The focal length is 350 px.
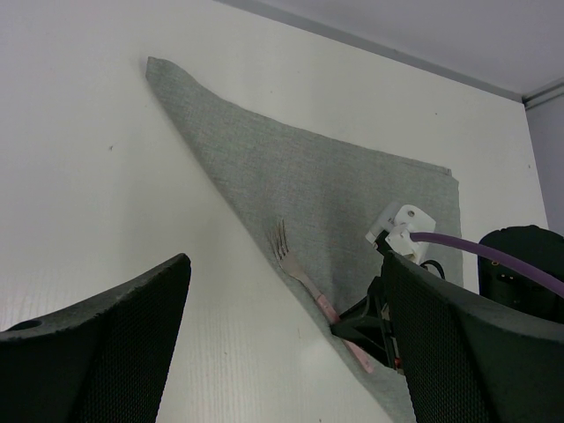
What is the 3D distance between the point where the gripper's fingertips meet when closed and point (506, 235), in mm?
188

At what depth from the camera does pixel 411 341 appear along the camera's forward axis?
11.2cm

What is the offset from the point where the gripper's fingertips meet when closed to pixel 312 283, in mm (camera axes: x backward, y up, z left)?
(-251, -63, -31)

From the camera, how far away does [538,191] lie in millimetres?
686

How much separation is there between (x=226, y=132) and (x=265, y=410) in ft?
0.979

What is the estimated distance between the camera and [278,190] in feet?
1.333

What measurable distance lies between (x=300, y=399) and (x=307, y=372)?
0.029 meters

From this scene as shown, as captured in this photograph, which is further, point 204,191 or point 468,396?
point 204,191

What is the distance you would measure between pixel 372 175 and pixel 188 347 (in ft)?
1.044

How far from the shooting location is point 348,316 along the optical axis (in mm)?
380

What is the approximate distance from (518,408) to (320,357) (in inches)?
13.91

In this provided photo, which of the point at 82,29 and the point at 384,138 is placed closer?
the point at 82,29

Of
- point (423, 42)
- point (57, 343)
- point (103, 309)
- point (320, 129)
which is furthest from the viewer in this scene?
point (423, 42)

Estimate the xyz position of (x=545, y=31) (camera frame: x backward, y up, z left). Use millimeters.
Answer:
(-561, 298, -423)

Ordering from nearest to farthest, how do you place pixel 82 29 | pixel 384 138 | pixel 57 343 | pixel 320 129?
pixel 57 343 → pixel 82 29 → pixel 320 129 → pixel 384 138

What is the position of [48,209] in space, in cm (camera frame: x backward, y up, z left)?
(-29.9, 0.3, 20.8)

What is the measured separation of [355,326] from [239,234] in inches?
6.24

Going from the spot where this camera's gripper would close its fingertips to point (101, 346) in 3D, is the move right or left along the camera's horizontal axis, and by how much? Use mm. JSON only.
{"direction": "left", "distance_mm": 41}

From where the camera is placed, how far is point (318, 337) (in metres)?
0.397

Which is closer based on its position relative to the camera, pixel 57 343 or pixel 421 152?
pixel 57 343

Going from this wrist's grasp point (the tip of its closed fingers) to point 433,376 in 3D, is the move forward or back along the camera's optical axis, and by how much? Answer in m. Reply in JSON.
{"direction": "back", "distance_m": 0.053}

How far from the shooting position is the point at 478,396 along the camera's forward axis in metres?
0.073

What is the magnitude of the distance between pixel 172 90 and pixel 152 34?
7.3 cm

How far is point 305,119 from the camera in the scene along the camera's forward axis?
44.8 centimetres

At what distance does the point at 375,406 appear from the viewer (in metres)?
0.414

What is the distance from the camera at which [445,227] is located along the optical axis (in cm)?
53.1

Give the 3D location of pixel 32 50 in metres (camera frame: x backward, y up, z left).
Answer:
(-0.318, 0.151, 0.237)
